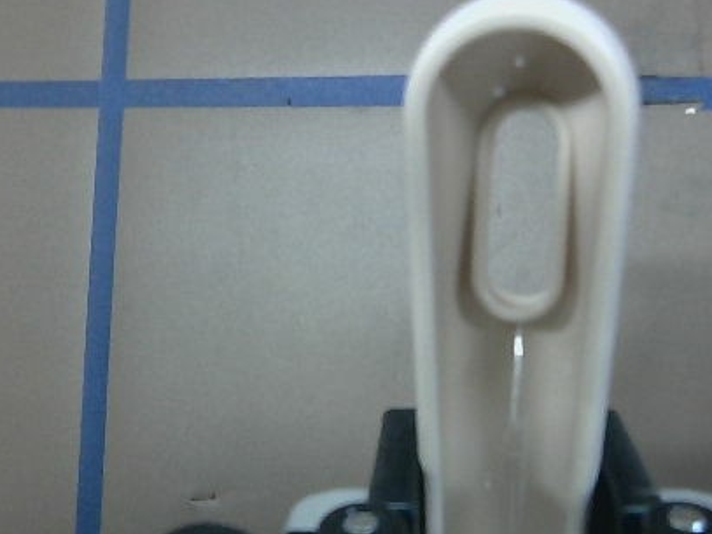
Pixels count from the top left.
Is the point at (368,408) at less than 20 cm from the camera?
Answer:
no
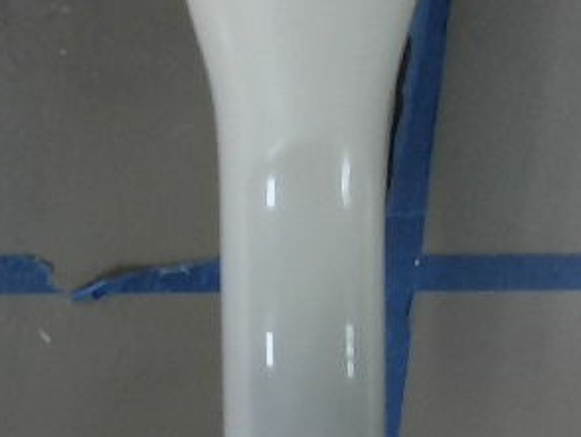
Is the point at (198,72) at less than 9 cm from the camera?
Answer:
no
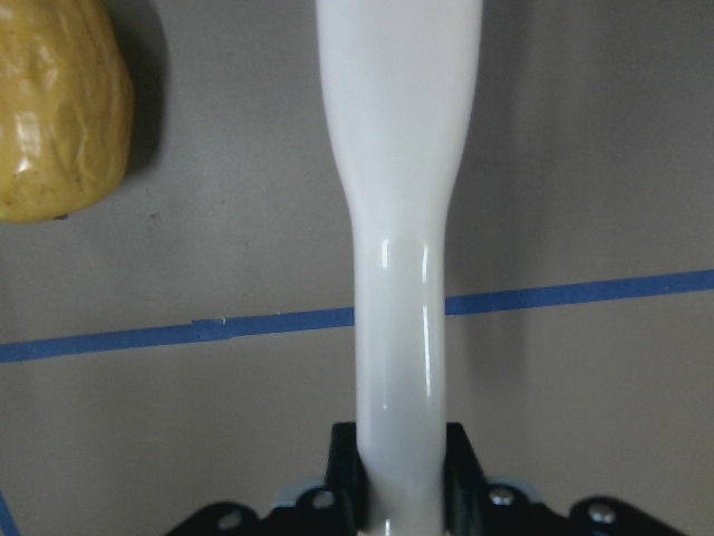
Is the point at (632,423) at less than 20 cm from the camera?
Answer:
no
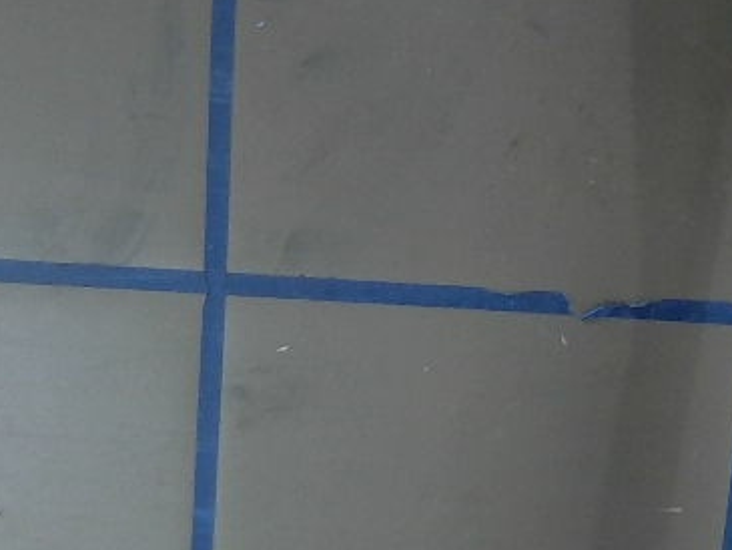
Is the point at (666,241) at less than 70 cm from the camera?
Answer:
yes
